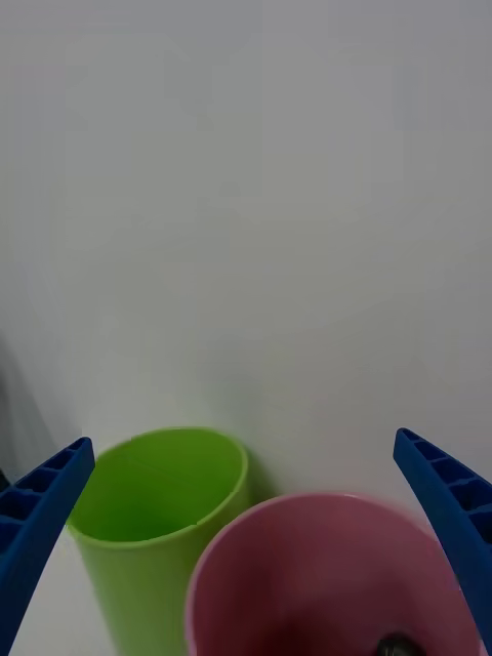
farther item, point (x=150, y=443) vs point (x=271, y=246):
Point (x=150, y=443)
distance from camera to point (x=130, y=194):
17.9 in
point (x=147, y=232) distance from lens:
17.7 in
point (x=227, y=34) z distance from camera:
11.7 in
